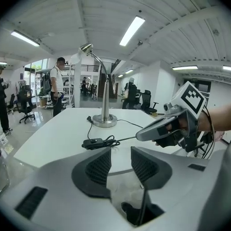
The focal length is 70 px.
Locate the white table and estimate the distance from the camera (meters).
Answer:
[62,135], 0.255 meters

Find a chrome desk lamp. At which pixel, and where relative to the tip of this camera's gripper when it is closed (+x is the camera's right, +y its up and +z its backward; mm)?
[105,92], offset (-71, 174, -242)

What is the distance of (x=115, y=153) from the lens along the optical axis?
8.23 inches

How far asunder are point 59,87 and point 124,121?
156.7cm

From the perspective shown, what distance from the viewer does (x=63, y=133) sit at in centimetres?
26.6

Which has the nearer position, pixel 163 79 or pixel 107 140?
pixel 107 140

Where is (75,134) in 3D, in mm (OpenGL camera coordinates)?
(-177, -84, -275)

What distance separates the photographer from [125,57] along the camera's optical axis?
2.726 meters

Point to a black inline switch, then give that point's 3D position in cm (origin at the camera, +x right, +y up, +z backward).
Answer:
[95,143], at (-6.4, -8.6, -19.7)

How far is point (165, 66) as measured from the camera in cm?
243.1

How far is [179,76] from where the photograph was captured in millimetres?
2738

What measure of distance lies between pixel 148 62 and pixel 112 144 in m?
4.332

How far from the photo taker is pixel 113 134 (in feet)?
1.020

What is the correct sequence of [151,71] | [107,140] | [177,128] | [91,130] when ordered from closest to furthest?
[177,128]
[107,140]
[91,130]
[151,71]

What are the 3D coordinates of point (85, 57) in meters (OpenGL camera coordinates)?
(-1.735, 3.177, -2.925)

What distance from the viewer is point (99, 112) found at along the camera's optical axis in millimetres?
567

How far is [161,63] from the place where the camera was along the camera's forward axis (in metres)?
2.367

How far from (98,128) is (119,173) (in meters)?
0.239

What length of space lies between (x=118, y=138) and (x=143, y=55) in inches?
148.49

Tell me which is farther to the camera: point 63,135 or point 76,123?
point 76,123
